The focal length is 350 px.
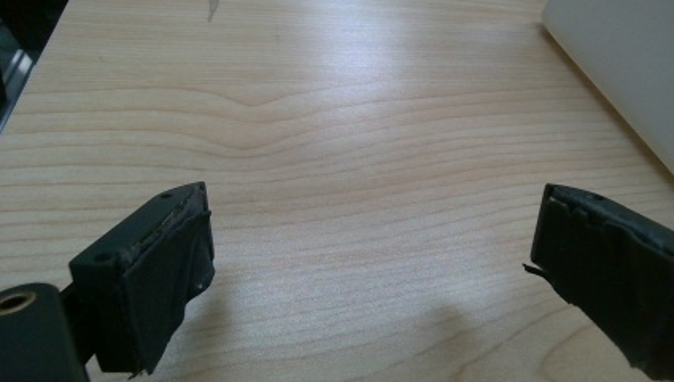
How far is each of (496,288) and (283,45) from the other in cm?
14.5

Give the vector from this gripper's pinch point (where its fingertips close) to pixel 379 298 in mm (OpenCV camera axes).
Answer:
(3, 26, -7)

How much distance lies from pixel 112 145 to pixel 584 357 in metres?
0.173

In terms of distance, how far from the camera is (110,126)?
0.131 metres

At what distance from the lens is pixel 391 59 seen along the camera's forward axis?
17.8 centimetres

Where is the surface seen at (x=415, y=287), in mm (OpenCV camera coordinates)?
(25, 31, 110)

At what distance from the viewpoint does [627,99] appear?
164 mm

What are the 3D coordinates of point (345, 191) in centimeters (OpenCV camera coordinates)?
(0.3, 0.0, 12.7)

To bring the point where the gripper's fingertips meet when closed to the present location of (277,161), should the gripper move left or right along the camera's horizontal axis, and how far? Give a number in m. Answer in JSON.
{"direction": "left", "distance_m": 0.032}

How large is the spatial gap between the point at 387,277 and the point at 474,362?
0.034 metres

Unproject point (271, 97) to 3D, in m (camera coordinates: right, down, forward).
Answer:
(-0.029, -0.041, 0.151)

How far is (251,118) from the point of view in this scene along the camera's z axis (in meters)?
0.142

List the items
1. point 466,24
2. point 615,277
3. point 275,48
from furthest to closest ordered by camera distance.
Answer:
point 466,24 → point 275,48 → point 615,277

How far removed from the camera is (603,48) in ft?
0.569

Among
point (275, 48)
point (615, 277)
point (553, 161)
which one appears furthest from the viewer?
point (275, 48)

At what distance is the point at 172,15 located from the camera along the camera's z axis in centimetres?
17.6

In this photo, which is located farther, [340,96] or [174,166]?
[340,96]

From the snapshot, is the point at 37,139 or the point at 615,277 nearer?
the point at 615,277

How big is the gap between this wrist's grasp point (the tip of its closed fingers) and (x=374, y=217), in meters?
0.010

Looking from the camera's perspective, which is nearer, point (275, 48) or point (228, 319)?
point (228, 319)

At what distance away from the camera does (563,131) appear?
16.3 centimetres

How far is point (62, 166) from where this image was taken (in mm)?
118

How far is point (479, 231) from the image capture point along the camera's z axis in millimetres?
125

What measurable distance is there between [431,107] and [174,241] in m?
0.129

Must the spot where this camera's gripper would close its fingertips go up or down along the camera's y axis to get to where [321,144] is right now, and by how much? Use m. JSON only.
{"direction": "up", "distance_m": 0.026}

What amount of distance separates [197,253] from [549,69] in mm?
206

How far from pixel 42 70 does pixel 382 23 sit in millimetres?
165
